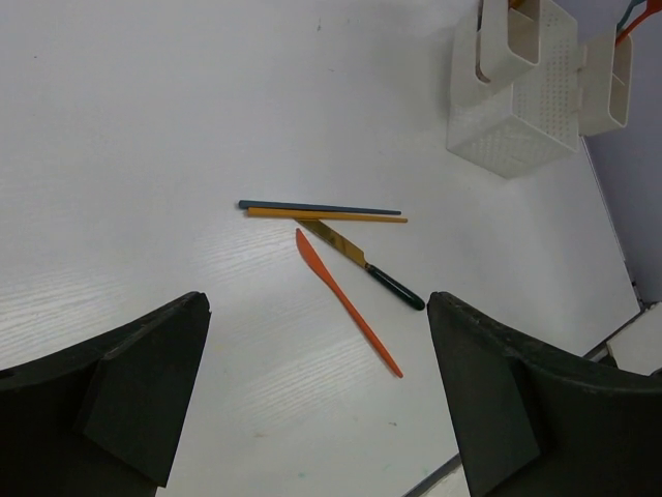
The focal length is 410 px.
Between the table at pixel column 155, row 124 and the gold stick at pixel column 331, row 216, how far is it, in mm? Roughly is fine.

Straight line: 184 millimeters.

Is the orange-red knife at pixel column 347, row 300 nearer to the camera than the table at pixel column 155, row 124, or the other way round?

The table, it seems.

Compute the norm of the vector from the black-handled gold knife at pixel column 357, row 259 to the dark blue stick at pixel column 310, row 206. [mm] Roughly is fine.

Roughly 74 millimeters in a straight line.

In this image, is the gold stick at pixel column 331, row 216 over 300 millimeters away from the camera?

yes

how far is the orange-red knife at pixel column 347, row 300 from the spot at pixel column 179, row 168 in real life
[mm] Roughly is fine.

202 millimeters or so.

please estimate depth for the spot at pixel column 337, row 456
[mm] Roughly is fine.

About 383 millimeters.

